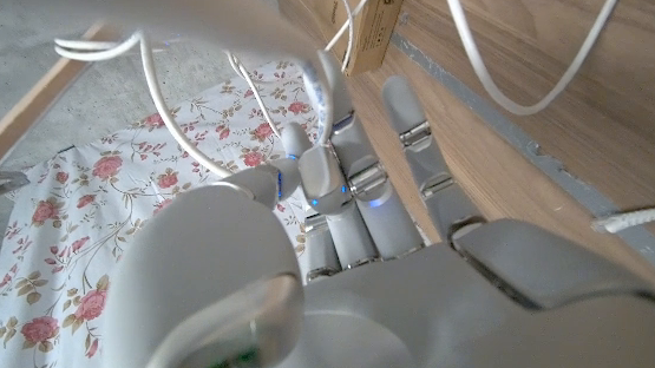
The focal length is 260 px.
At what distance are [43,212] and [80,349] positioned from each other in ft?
1.291

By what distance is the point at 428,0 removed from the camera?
0.338m

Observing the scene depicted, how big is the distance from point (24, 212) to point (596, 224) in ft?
3.457

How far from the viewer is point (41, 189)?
64.6 centimetres

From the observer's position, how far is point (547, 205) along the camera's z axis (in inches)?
11.39

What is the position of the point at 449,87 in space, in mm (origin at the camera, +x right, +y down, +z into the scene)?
(154, -112, 355)

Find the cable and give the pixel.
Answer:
(150, 78)

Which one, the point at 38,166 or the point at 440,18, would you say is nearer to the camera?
the point at 440,18

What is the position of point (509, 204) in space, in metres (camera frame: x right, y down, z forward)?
(0.215, 0.024, 0.330)

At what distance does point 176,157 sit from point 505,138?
2.370 ft

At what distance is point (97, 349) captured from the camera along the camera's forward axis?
0.399 metres

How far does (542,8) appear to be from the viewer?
0.239 m

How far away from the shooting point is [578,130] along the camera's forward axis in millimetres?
244

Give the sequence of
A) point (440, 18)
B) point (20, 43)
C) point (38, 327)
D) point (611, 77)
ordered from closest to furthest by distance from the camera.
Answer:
1. point (611, 77)
2. point (440, 18)
3. point (38, 327)
4. point (20, 43)

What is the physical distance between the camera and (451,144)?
0.384 m

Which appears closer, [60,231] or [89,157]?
[60,231]

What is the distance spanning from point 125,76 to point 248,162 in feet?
1.782

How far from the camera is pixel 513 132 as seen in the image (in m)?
0.296
